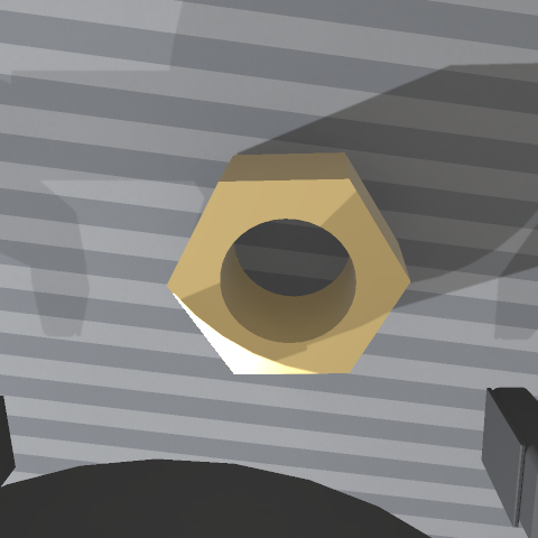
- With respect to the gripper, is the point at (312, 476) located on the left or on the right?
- right
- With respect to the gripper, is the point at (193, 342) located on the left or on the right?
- left
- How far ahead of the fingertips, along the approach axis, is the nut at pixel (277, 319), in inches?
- 0.4 in
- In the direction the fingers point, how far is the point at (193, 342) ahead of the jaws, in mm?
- 22 mm
